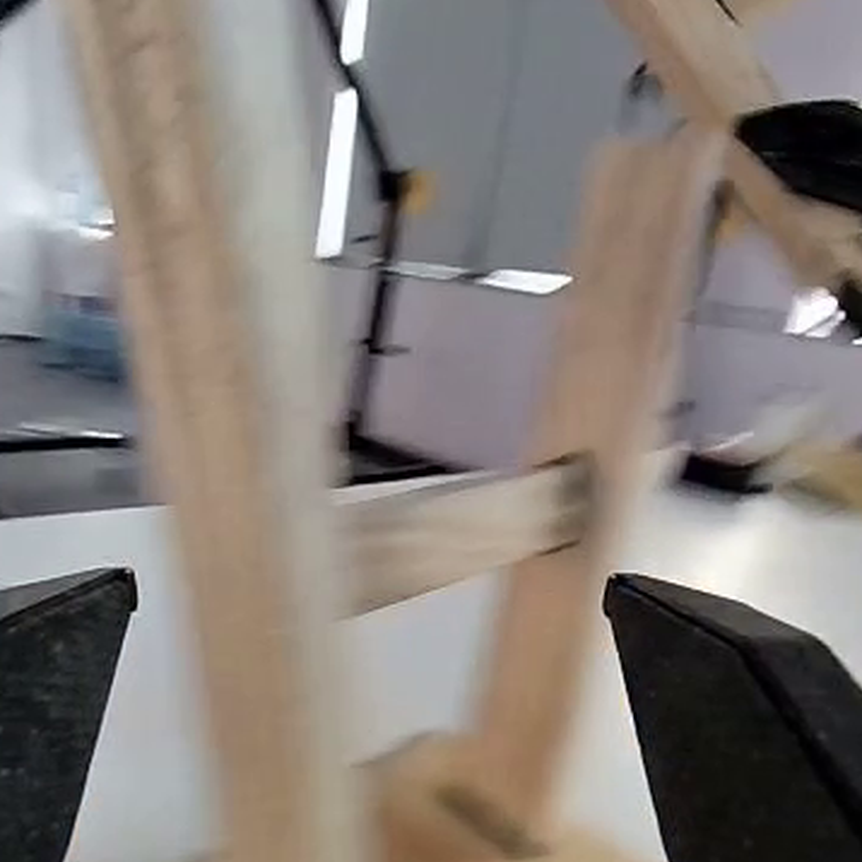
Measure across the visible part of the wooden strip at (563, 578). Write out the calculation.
Actual size ≈ 21.1 cm
Edge pixels: (509, 819), (663, 143)
Apparent size = √((663 - 509)² + (819 - 143)²) = 693 px
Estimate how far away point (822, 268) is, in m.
0.244
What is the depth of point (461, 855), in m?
0.232
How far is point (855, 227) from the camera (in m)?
0.236
